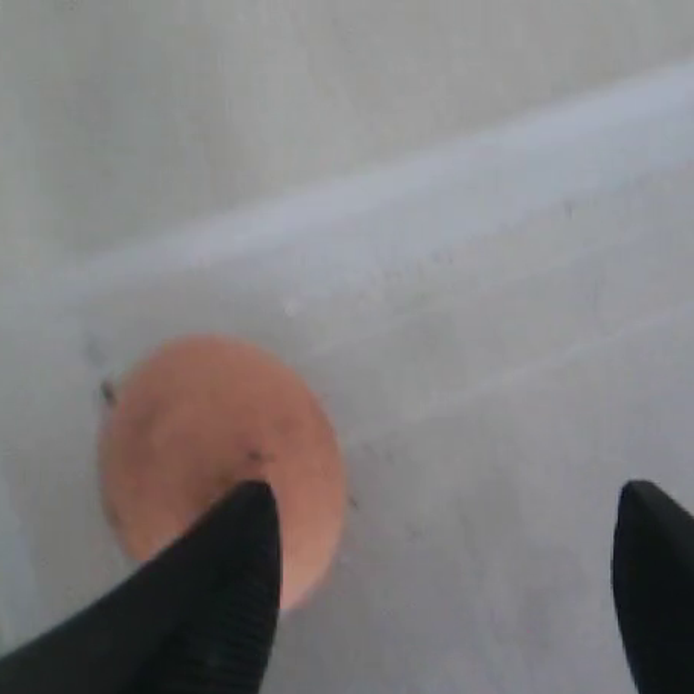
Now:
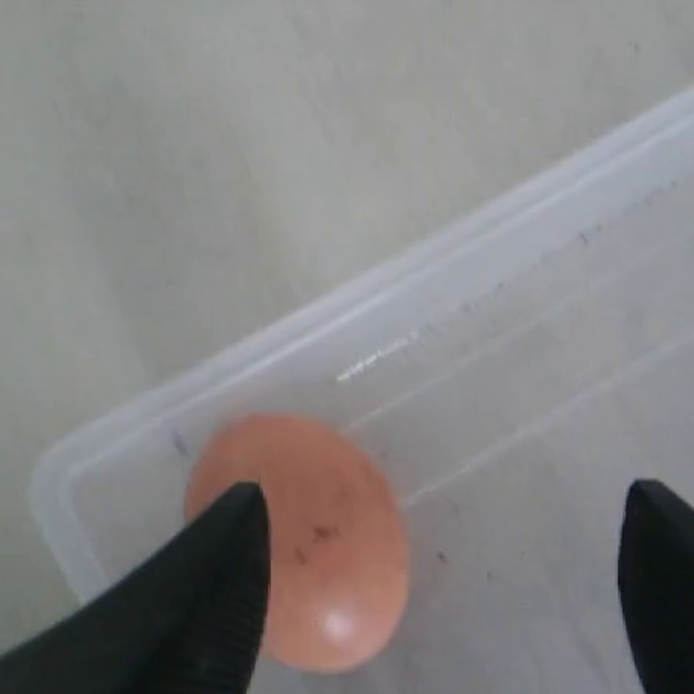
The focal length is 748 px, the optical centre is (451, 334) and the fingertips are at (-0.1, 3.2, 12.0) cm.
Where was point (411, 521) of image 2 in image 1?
[343, 467]
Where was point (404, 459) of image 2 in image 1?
[345, 402]
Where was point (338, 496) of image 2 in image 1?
[279, 426]
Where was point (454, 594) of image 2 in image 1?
[375, 548]
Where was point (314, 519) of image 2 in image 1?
[249, 443]
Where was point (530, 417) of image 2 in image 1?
[478, 380]
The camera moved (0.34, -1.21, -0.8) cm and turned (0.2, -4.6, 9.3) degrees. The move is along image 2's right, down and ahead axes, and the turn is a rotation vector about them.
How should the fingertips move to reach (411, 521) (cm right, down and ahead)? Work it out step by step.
Same point in image 1: (343, 467)
Lens distortion: small
Corrected for the turn = (343, 467) rotated by (-0.2, 4.6, -9.3) degrees = (426, 479)
Shift in y = 479 − 521 = -42 px
Pixels from centre = 479 − 334 = 145 px
Depth = (focal length × move down − pixels from centre × move ahead) / shift = (748 × (-1.21) − 145 × (-0.8)) / (-42) = (-905.08 − (-116)) / (-42) = -789.08 / (-42) = 18.8 cm
Right of the camera = (x − centre x) × depth / focal length = (411 − 451) × 18.8 / 748 = -1.0 cm
Down from the camera = (y − centre y) × depth / focal length = (521 − 334) × 18.8 / 748 = 4.7 cm
From the fingertips = (right, down, depth) − fingertips = (-1.0, 4.7, 18.8) − (-0.1, 3.2, 12.0) = (-0.9, 1.5, 6.8) cm
If I closed now, would that point be between the fingertips? no
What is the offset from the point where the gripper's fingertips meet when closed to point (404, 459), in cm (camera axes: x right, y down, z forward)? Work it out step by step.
Same point in image 1: (345, 402)
Lens distortion: small
Corrected for the turn = (345, 402) rotated by (-0.2, 4.6, -9.3) degrees = (418, 415)
Shift in y = 415 − 459 = -44 px
Pixels from centre = 415 − 334 = 81 px
Depth = (focal length × move down − pixels from centre × move ahead) / shift = (748 × (-1.21) − 81 × (-0.8)) / (-44) = (-905.08 − (-64.8)) / (-44) = -840.28 / (-44) = 19.1 cm
Right of the camera = (x − centre x) × depth / focal length = (404 − 451) × 19.1 / 748 = -1.2 cm
Down from the camera = (y − centre y) × depth / focal length = (459 − 334) × 19.1 / 748 = 3.2 cm
From the fingertips = (right, down, depth) − fingertips = (-1.2, 3.2, 19.1) − (-0.1, 3.2, 12.0) = (-1.1, 0.0, 7.1) cm
If I closed now, would that point be between the fingertips? no
